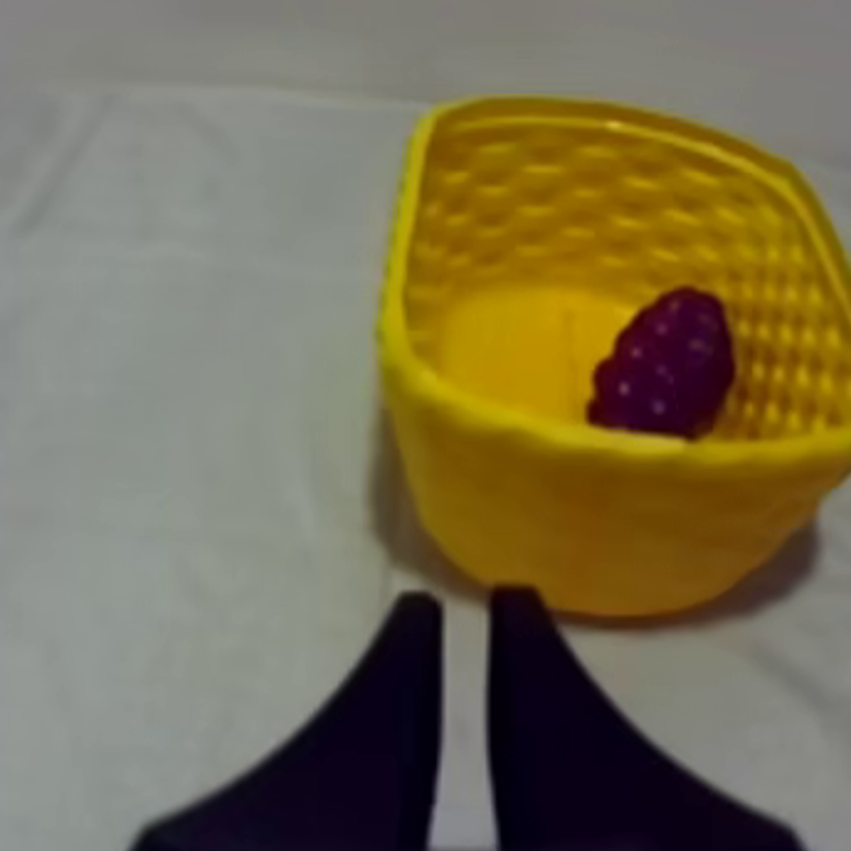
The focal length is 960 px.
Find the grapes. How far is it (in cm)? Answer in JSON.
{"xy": [664, 361], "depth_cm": 38.6}
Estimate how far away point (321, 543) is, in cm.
36.4
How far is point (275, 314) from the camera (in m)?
0.459
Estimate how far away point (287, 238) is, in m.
0.503
